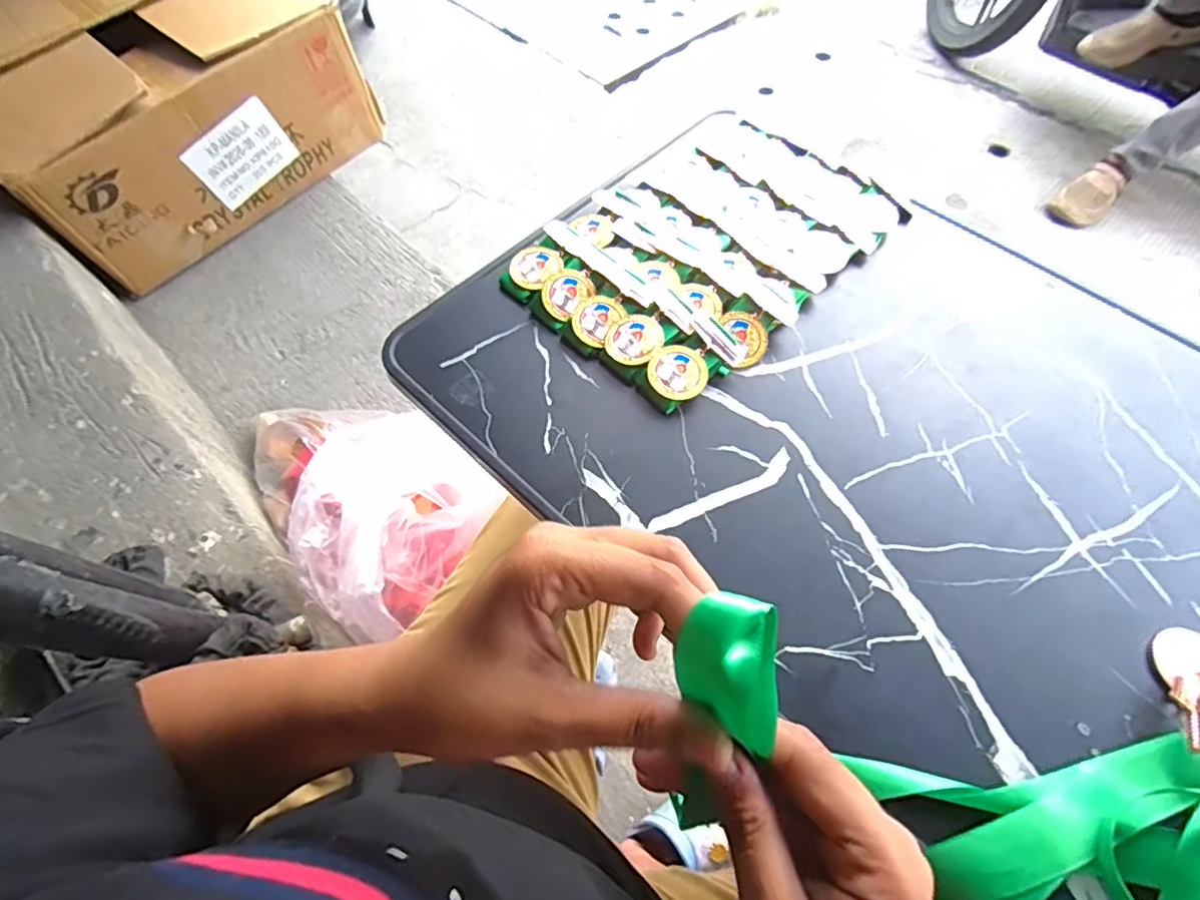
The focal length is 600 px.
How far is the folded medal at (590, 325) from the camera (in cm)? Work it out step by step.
Endpoints: (617, 299), (578, 353)
Real size ≈ 4.5 cm
Size in the image = sqrt((617 - 578)^2 + (353 - 299)^2) = 67 px
Depth = focal length * real size / size in the image = 600 * 4.5 / 67 = 40.3 cm
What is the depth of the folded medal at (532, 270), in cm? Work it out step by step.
Endpoints: (552, 247), (506, 293)
Real size ≈ 4.7 cm
Size in the image = sqrt((552 - 506)^2 + (293 - 247)^2) = 65 px
Depth = focal length * real size / size in the image = 600 * 4.7 / 65 = 43.4 cm
